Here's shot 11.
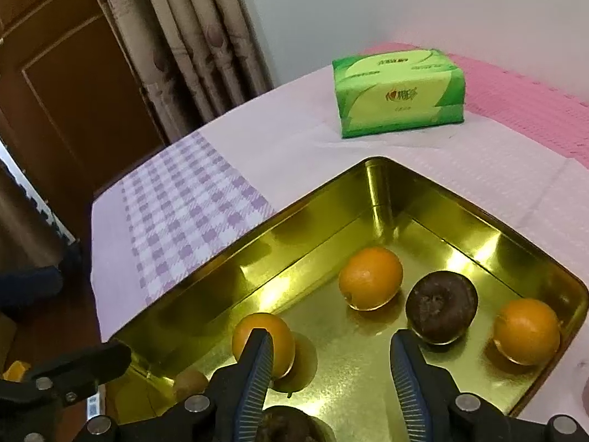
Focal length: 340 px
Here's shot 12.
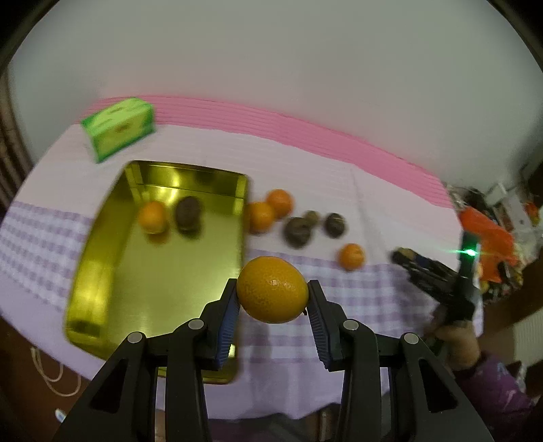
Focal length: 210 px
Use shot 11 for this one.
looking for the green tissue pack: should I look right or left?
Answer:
Right
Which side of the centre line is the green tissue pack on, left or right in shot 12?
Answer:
Left
